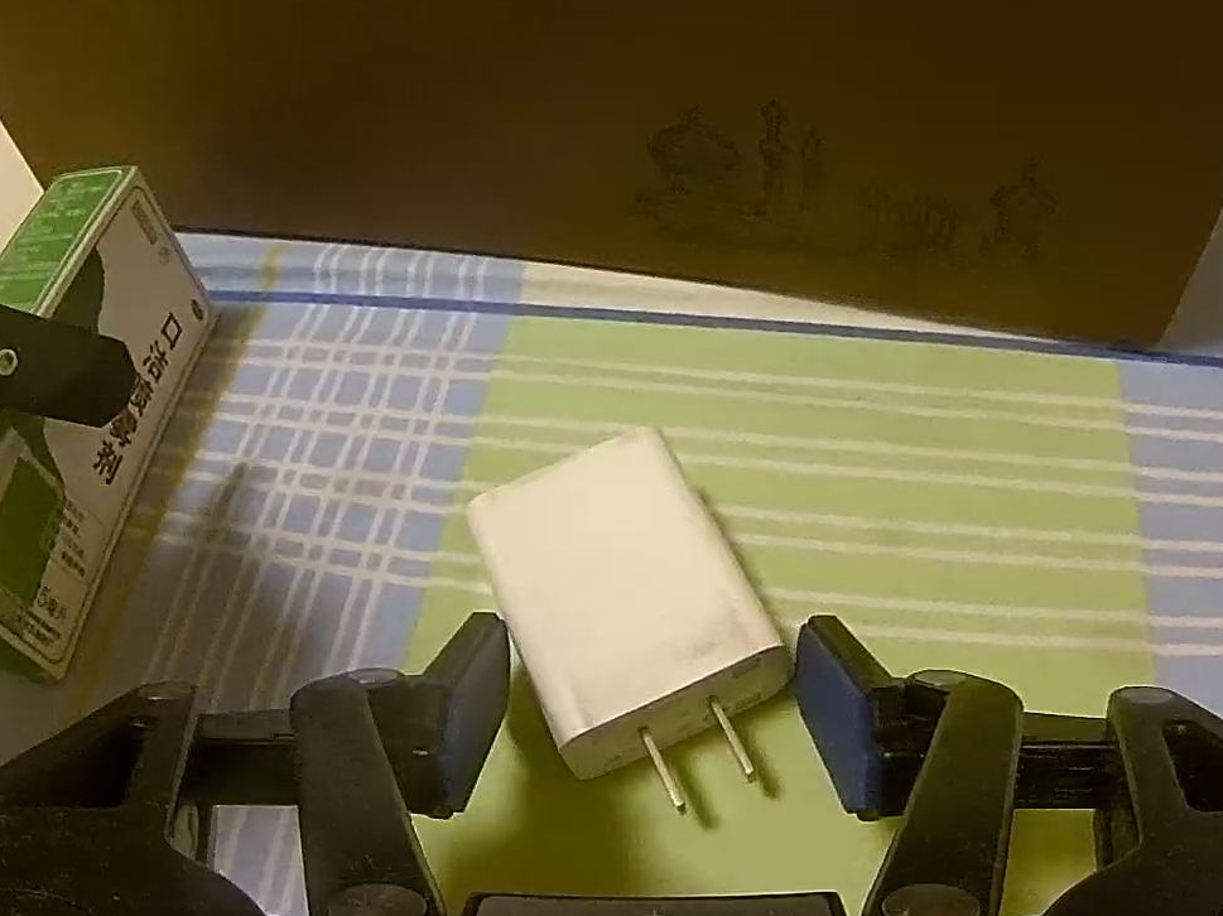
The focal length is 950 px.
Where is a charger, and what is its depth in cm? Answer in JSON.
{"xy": [641, 596], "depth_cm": 15.0}
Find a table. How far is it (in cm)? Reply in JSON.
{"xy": [910, 423], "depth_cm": 20.2}
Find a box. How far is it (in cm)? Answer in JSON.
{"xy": [605, 64], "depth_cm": 18.1}
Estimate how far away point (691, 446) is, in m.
0.20
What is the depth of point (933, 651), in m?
0.17
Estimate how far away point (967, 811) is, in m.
0.07
